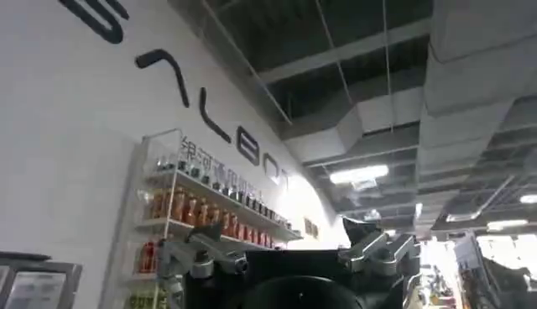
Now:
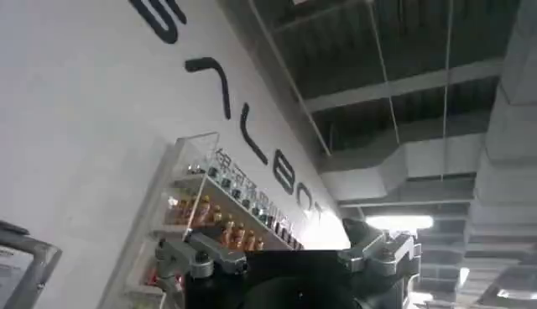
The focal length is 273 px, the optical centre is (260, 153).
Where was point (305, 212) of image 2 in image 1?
[273, 179]
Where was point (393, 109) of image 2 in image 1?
[342, 73]
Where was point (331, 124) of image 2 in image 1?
[288, 92]
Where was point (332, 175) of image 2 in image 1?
[295, 140]
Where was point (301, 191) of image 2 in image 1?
[267, 160]
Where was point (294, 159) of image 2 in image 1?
[257, 132]
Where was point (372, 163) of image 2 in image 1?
[330, 124]
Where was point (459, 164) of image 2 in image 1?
[407, 113]
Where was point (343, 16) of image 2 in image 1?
out of view
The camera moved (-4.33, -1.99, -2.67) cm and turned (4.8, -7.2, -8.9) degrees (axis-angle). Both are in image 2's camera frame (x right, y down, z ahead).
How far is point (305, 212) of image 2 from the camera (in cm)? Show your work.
Match in image 1: (273, 179)
Lens distortion: small
With the camera's turn undone = (273, 179) rotated by (-4.8, 7.2, 8.9) degrees = (302, 207)
Disparity in y = 207 − 212 = -5 px, too small to triangulate
Depth by eye ≈ 226.0 cm
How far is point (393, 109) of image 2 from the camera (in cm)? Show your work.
Match in image 1: (342, 73)
Lens distortion: small
With the camera's turn undone = (342, 73) rotated by (-4.8, 7.2, 8.9) degrees = (389, 111)
Disparity in x = 389 − 393 = -4 px, too small to triangulate
Depth by eye ≈ 253.5 cm
